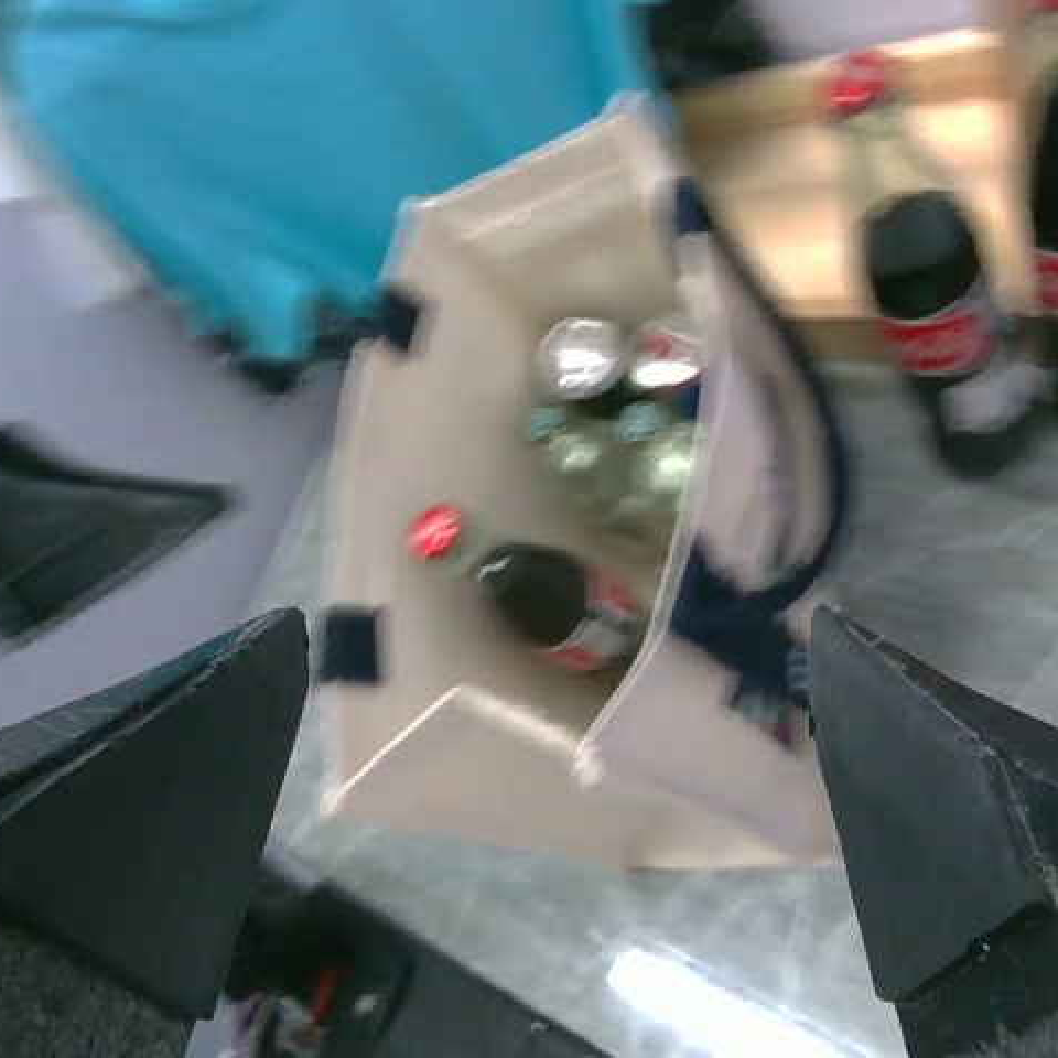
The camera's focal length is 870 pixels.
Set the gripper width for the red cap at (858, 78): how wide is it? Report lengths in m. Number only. 0.024
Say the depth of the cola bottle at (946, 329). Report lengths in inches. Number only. 15.6
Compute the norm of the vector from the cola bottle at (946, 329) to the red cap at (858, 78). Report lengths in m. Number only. 0.130
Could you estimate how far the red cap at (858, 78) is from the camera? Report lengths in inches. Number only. 12.3
